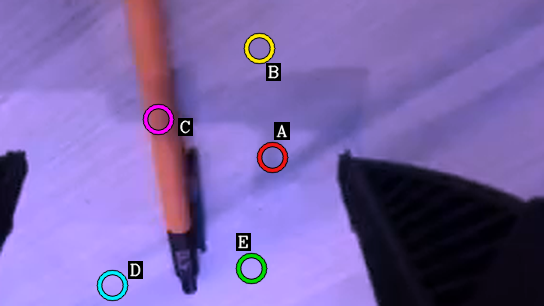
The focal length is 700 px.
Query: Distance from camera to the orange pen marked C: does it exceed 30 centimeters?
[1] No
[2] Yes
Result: [1] No
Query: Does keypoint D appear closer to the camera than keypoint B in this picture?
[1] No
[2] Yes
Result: [1] No
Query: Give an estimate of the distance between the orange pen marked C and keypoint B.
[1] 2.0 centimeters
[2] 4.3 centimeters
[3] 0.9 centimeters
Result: [2] 4.3 centimeters
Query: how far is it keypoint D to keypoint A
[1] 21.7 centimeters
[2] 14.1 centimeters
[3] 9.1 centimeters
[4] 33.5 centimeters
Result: [3] 9.1 centimeters
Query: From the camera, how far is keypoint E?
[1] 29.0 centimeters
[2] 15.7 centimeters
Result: [1] 29.0 centimeters
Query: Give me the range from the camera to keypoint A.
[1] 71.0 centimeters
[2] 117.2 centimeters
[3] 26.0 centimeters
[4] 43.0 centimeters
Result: [3] 26.0 centimeters
